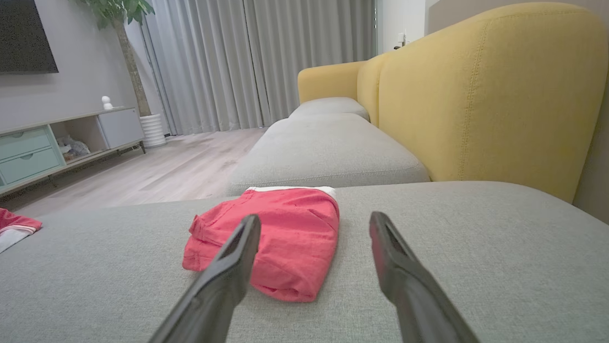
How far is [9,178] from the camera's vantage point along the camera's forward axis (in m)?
1.721

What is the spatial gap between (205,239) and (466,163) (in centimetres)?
60.0

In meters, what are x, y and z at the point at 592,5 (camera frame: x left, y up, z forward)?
(-0.649, 0.378, 0.589)

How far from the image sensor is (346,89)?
286.3 cm

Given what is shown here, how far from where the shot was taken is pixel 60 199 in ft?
6.144

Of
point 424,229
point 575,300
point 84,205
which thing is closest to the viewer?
point 575,300

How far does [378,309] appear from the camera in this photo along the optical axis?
0.224 m

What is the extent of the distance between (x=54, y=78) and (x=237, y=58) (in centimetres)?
195.7

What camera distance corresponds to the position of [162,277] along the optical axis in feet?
0.954

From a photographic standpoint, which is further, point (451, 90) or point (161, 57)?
point (161, 57)

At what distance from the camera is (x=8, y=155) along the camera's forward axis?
1.736m

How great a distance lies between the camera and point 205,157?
2543 millimetres

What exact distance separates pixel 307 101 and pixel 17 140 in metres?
2.235

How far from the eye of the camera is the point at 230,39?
3.682m

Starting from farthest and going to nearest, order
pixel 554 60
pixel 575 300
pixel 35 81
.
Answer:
pixel 35 81 → pixel 554 60 → pixel 575 300

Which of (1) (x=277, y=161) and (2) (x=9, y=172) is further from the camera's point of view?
(2) (x=9, y=172)

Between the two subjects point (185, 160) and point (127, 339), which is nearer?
point (127, 339)

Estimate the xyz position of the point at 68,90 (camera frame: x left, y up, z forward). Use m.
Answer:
(2.223, 0.760, 2.616)

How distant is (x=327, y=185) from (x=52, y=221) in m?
0.587

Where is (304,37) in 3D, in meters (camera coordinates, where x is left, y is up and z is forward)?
(0.002, 1.692, 3.610)

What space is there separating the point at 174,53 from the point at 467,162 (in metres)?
4.100

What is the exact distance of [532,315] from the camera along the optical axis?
0.202 metres

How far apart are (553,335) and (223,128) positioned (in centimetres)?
414.9
